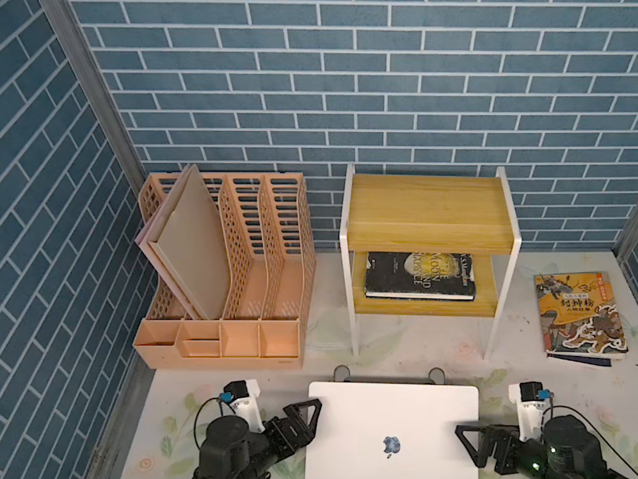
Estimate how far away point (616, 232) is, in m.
1.241
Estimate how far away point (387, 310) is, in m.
0.919
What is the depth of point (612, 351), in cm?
101.5
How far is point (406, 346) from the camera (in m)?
1.053
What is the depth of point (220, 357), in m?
0.975
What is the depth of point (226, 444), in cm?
61.7
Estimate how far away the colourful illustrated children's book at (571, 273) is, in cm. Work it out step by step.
Real span ~ 17.4 cm
Edges: (534, 275), (608, 271)
Span in the image = sqrt((608 - 534)**2 + (275 - 271)**2) = 74 px
Focal length ~ 470 px
Distance = focal length * real span / span in the image = 470 * 17.4 / 74 = 110.5 cm
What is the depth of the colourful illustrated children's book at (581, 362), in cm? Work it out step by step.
Real span ~ 13.2 cm
Edges: (550, 358), (612, 367)
Span in the image = sqrt((612 - 550)**2 + (367 - 358)**2) = 63 px
Distance = focal length * real span / span in the image = 470 * 13.2 / 63 = 98.5 cm
